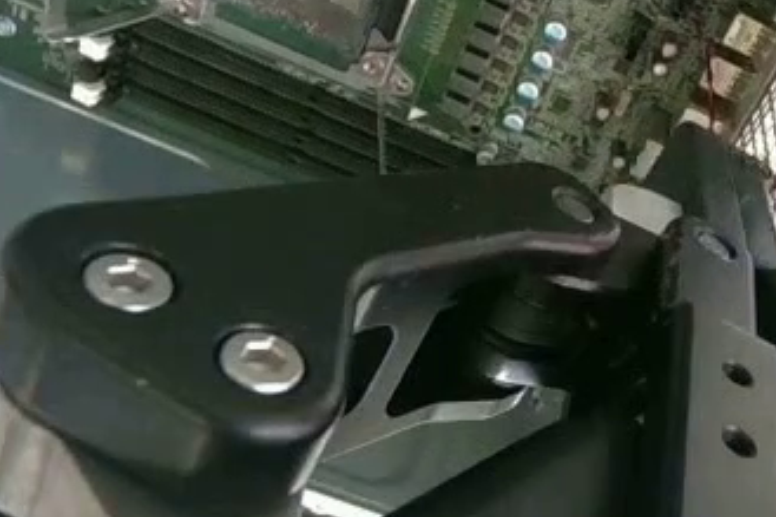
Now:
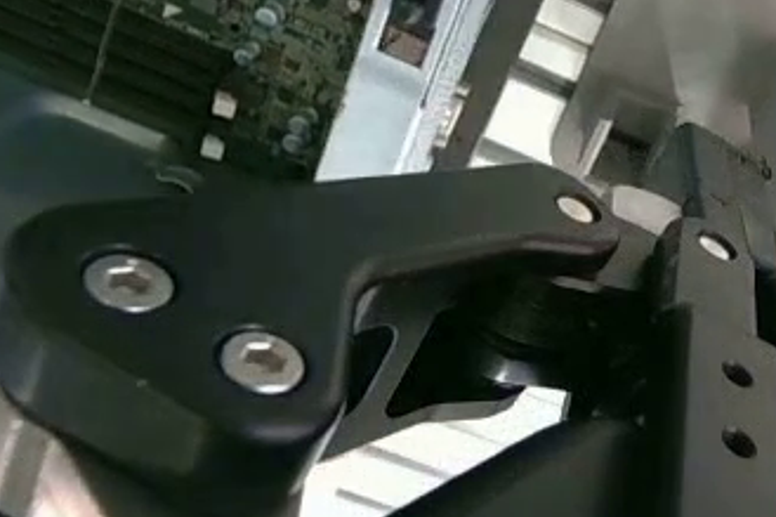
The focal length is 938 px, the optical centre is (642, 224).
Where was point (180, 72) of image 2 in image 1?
[418, 169]
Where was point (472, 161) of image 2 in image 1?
hidden
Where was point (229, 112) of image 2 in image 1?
hidden
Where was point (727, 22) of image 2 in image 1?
out of view
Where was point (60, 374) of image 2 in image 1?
on the gripper
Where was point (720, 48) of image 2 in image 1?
out of view
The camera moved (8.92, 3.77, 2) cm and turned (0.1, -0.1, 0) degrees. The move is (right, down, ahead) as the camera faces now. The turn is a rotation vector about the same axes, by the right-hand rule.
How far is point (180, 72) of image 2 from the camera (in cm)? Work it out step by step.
Same point in image 1: (418, 169)
Lens distortion: small
Corrected for the turn = (418, 169) rotated by (-0.1, 0.1, 0) degrees = (420, 171)
Parallax in x = 420 - 180 = 240 px
Pixels from centre = 420 - 642 = -222 px
Depth = (focal length * move right - pixels from centre * move ahead) / parallax = (938 * 8.92 - (-222) * 2) / 240 = (8366.96 - (-444)) / 240 = 8810.96 / 240 = 36.7 cm
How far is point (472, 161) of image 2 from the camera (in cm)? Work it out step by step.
Same point in image 1: hidden, so can't triangulate
Depth by eye ≈ 40.1 cm
